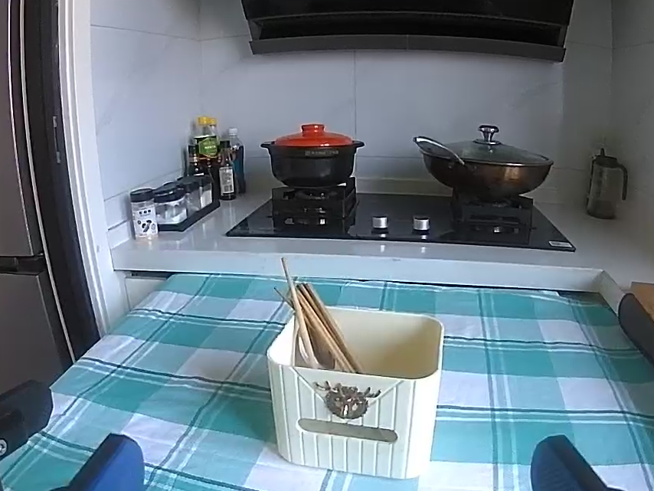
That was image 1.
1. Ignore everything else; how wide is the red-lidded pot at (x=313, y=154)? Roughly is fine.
~8 in
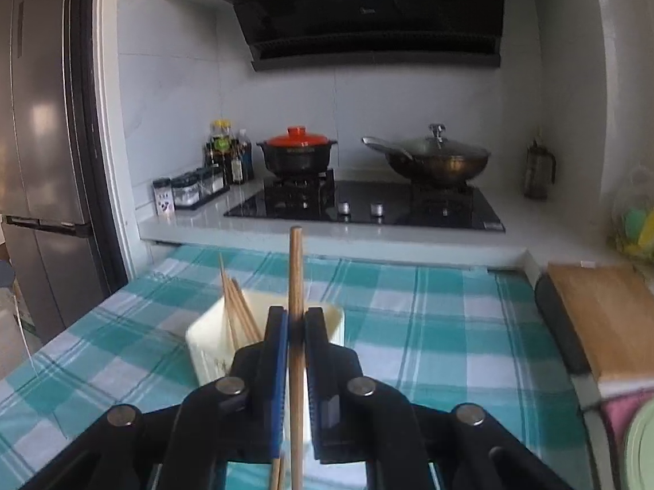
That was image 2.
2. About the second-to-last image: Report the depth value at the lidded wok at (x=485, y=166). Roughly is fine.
~37 in
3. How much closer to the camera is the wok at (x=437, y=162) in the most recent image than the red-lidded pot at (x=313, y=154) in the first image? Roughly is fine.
9 in
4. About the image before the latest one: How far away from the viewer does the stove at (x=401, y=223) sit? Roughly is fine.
~41 in
